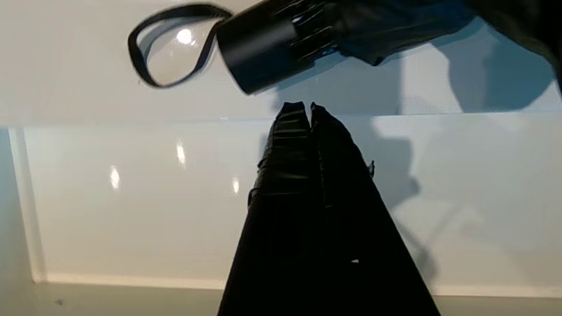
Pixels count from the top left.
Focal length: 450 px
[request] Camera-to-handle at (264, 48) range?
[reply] 19.1 cm
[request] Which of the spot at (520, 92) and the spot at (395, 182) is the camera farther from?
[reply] The spot at (395, 182)
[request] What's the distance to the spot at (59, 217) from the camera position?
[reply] 42.0 cm
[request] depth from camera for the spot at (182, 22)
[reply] 23.9 cm
